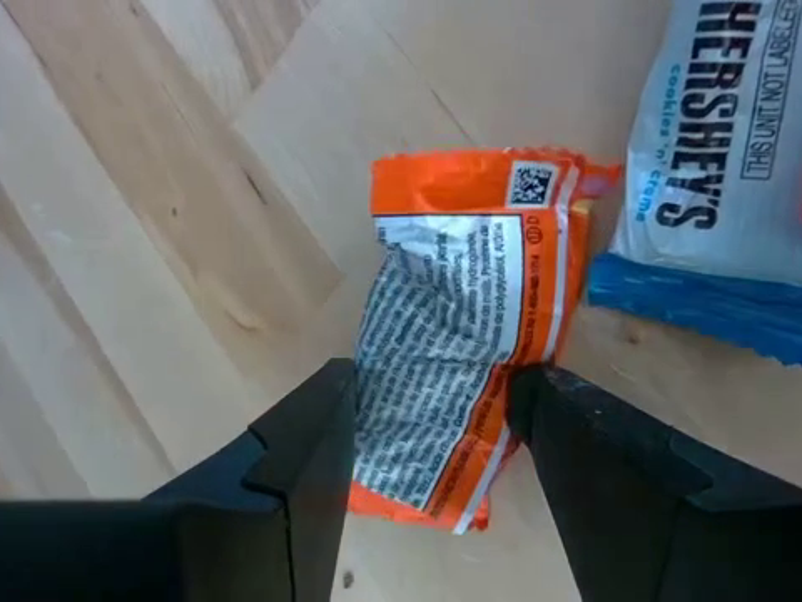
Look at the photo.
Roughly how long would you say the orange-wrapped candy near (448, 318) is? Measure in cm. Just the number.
6.8
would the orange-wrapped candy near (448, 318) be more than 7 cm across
nope
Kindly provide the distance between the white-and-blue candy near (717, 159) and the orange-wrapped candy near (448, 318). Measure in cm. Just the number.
4.5
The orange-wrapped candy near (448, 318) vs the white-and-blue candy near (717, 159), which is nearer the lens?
white-and-blue candy
